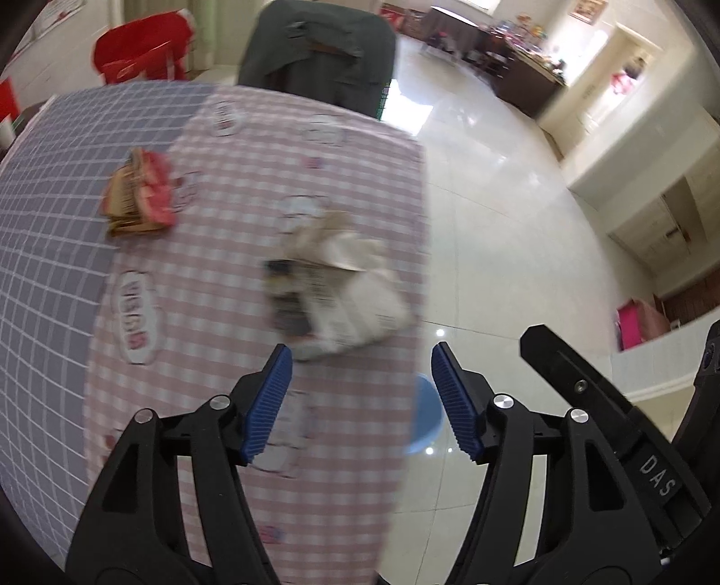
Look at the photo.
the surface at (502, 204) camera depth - 1606 millimeters
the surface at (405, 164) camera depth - 375 millimeters
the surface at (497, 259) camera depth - 1374 millimeters
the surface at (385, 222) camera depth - 321 millimeters
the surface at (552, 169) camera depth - 2217 millimeters
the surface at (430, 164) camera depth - 1552 millimeters
